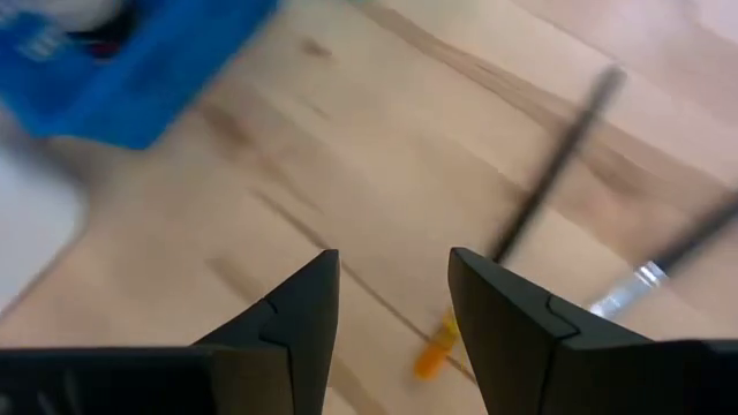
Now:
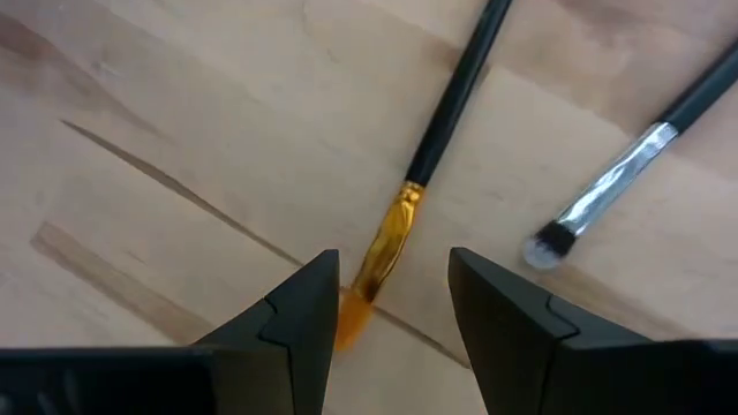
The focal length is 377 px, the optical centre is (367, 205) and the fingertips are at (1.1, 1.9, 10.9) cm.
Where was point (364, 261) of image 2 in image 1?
[444, 322]
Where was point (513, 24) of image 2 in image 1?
[564, 182]
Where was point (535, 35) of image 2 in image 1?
[578, 192]
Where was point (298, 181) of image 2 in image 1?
[407, 258]
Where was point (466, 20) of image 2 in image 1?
[534, 173]
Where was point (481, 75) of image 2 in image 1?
[537, 211]
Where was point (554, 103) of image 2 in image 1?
[585, 238]
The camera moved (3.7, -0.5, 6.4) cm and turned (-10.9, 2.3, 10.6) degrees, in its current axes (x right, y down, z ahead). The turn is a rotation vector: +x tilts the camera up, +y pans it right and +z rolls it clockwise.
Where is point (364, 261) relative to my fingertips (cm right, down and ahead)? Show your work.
In image 1: (444, 322)
Lens distortion: small
With the camera's turn undone = (444, 322) rotated by (10.9, -2.3, -10.6) degrees = (439, 233)
Parallax in x = 439 - 364 = 75 px
Pixels from centre = 439 - 367 = 72 px
Depth = (focal length * move right - pixels from centre * move ahead) / parallax = (377 * 3.7 - 72 * 6.4) / 75 = (1394.9 - 460.8) / 75 = 934.1 / 75 = 12.5 cm
Right of the camera = (x - centre x) * depth / focal length = (364 - 367) * 12.5 / 377 = -0.1 cm
Down from the camera = (y - centre y) * depth / focal length = (261 - 205) * 12.5 / 377 = 1.9 cm
Offset = (right, down, depth) - fingertips = (-0.1, 1.9, 12.5) - (1.1, 1.9, 10.9) = (-1.2, 0.0, 1.6) cm
Is that point where the fingertips would close? maybe
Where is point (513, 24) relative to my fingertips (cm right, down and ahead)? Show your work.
In image 1: (564, 182)
Lens distortion: small
With the camera's turn undone = (564, 182) rotated by (10.9, -2.3, -10.6) degrees = (538, 74)
Parallax in y = 74 - 24 = 50 px
Pixels from centre = 74 - 205 = -131 px
Depth = (focal length * move down - pixels from centre * move ahead) / parallax = (377 * (-0.5) - (-131) * 6.4) / 50 = (-188.5 - (-838.4)) / 50 = 649.9 / 50 = 13.0 cm
Right of the camera = (x - centre x) * depth / focal length = (513 - 367) * 13.0 / 377 = 5.0 cm
Down from the camera = (y - centre y) * depth / focal length = (24 - 205) * 13.0 / 377 = -6.2 cm
Offset = (right, down, depth) - fingertips = (5.0, -6.2, 13.0) - (1.1, 1.9, 10.9) = (3.9, -8.1, 2.1) cm
Is that point where the fingertips would close? no
